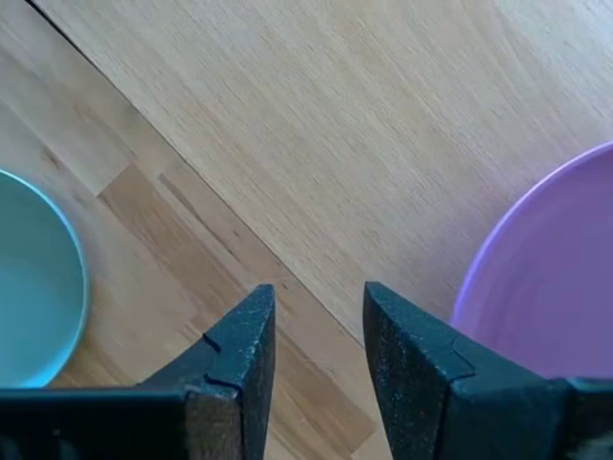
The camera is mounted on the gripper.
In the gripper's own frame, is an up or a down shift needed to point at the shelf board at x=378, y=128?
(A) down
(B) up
(B)
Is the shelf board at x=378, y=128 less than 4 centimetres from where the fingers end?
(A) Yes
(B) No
(B)
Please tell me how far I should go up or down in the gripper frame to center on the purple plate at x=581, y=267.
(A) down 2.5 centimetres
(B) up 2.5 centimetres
(A)
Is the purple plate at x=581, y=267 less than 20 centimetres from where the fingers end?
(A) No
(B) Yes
(B)
